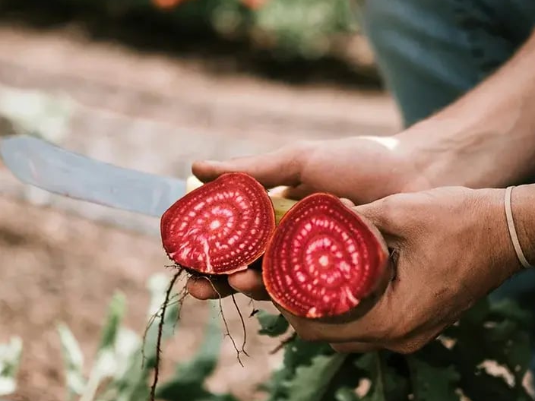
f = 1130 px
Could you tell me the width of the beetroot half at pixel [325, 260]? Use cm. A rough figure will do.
6
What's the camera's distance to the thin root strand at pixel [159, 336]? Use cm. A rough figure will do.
64
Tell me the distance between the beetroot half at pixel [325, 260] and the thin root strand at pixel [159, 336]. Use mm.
125
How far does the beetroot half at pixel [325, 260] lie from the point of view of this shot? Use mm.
576
